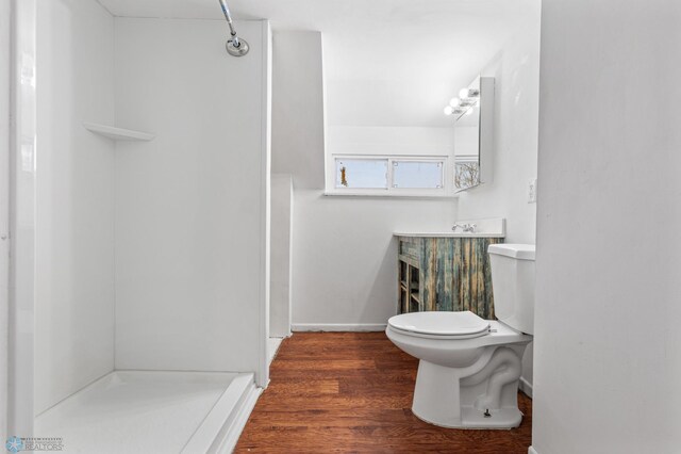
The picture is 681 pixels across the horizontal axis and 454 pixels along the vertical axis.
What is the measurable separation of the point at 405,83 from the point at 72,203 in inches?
84.7

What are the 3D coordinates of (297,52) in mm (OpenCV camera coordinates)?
(-250, -1011, 1992)

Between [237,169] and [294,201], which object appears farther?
[294,201]

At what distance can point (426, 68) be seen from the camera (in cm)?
229

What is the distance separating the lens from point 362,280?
113 inches

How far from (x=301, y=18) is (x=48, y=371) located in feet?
6.53

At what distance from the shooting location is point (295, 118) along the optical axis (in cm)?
231

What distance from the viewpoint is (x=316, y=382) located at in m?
1.90

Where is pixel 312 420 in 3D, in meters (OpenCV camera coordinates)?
(-0.12, 0.85, 1.51)

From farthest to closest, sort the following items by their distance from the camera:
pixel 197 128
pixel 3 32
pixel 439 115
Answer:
1. pixel 439 115
2. pixel 197 128
3. pixel 3 32

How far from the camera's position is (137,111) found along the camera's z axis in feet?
5.81

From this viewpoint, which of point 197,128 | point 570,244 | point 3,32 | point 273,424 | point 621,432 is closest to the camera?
point 3,32

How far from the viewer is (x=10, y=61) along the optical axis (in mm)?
595

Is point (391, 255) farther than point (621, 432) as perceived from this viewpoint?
Yes

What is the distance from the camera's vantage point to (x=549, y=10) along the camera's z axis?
112 centimetres

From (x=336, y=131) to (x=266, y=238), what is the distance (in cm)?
152

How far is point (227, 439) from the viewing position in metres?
1.32

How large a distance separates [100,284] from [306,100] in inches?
61.1

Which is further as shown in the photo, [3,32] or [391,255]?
[391,255]

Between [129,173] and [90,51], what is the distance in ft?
1.90

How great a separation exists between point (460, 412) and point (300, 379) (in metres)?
0.87

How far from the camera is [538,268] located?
1178mm

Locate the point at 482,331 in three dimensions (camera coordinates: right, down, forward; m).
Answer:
(0.60, 0.45, 1.46)
